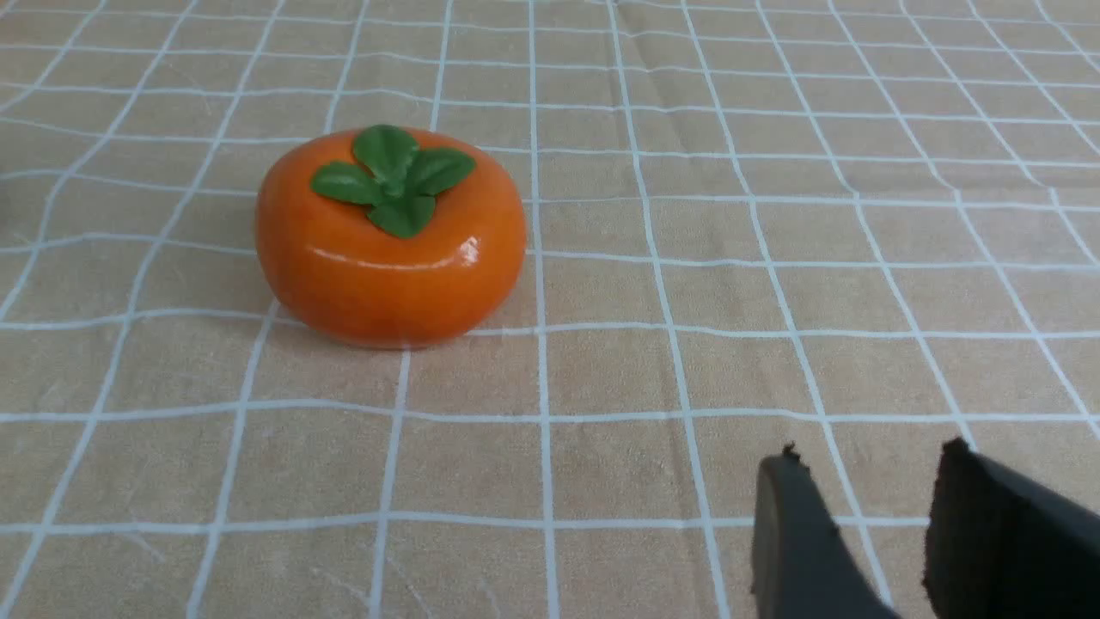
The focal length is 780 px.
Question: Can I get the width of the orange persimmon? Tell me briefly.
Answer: About 8.8 cm.

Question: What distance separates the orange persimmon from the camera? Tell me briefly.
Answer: It's roughly 24.4 cm from the lens.

